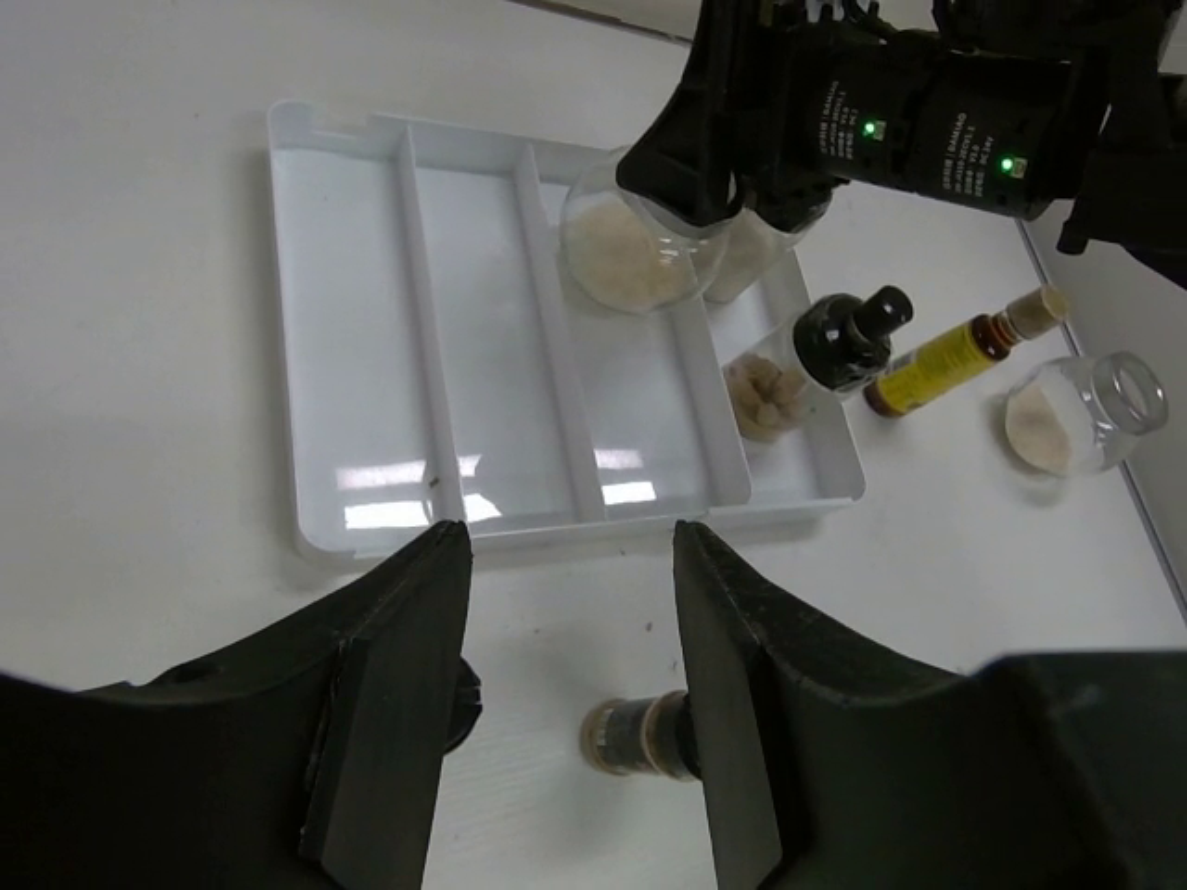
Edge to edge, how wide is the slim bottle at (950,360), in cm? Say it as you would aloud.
four centimetres
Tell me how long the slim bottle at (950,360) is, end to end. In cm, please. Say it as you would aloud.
fifteen centimetres
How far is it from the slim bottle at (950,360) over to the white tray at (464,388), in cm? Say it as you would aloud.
thirty-five centimetres
